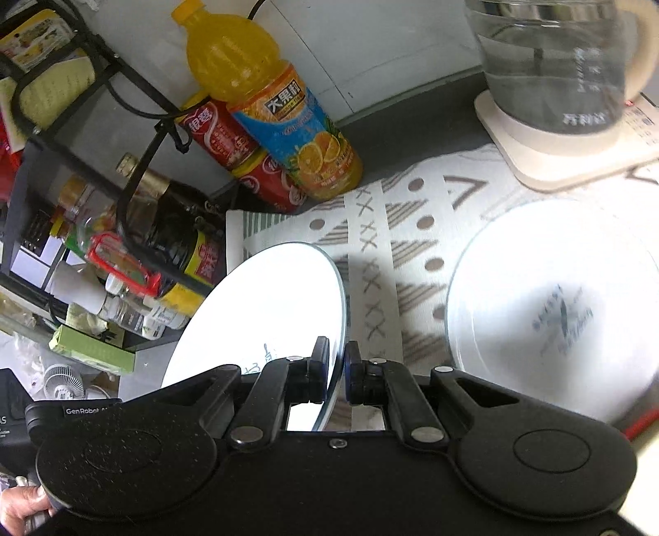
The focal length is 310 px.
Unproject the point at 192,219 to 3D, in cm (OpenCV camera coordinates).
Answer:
(-17.4, -6.2, 33.4)

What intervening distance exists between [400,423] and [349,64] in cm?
36.4

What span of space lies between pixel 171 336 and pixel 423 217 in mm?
393

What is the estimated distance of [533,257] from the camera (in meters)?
0.207

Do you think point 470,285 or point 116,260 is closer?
point 470,285

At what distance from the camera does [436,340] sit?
232 millimetres

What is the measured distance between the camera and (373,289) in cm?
28.4

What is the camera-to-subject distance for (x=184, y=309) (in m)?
0.322

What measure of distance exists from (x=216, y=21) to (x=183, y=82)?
124 mm

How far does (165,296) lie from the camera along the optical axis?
0.981ft

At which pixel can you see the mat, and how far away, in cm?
(412,215), 29.8 cm

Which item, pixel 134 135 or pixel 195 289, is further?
pixel 134 135

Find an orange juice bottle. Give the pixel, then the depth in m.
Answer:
(272, 111), 0.256 m

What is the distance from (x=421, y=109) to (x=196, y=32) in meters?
0.268

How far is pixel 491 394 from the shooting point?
71 mm

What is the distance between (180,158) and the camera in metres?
0.335

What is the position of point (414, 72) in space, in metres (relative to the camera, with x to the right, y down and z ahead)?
(0.093, -0.242, 0.308)

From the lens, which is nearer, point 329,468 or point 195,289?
point 329,468

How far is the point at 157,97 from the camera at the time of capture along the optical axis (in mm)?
281

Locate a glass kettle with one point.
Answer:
(556, 70)
